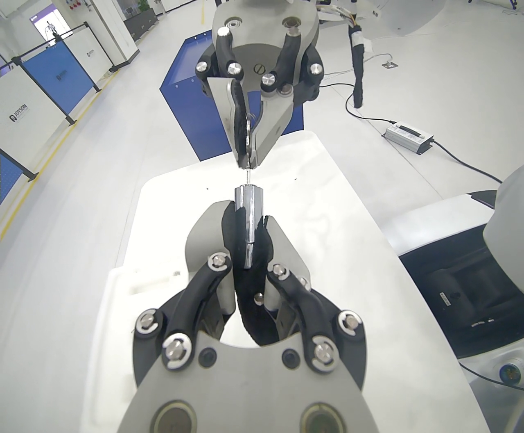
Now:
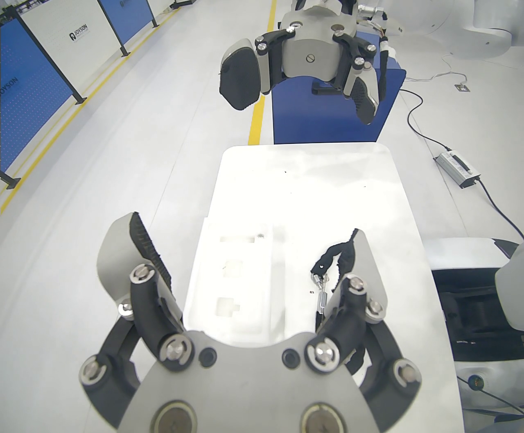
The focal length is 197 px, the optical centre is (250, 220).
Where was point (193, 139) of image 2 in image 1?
[144, 184]
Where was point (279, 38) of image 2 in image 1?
moved
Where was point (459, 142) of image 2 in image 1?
[402, 114]
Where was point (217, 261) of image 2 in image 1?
[128, 321]
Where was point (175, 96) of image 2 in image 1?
[123, 148]
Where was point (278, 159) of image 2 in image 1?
[201, 176]
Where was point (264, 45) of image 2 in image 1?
moved
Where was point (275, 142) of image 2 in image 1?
[201, 161]
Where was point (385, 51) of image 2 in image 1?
moved
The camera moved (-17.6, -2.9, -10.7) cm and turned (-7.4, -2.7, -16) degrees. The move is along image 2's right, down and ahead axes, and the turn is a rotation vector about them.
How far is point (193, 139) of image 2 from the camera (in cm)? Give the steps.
In image 1: (144, 184)
Lens distortion: small
Without the rotation = (144, 184) rotated by (7.4, 2.7, 16) degrees = (169, 131)
Disparity in x = 169 - 193 = -24 px
Pixels from centre = 169 - 250 = -81 px
Depth = (focal length * move right - pixels from centre * move ahead) / disparity = (197 * (-17.6) - (-81) * (-10.7)) / (-24) = (-3467.2 - 866.7) / (-24) = -4333.9 / (-24) = 180.6 cm
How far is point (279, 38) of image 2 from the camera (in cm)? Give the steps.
In image 1: it moved, so can't triangulate
Depth ~ 17.2 cm
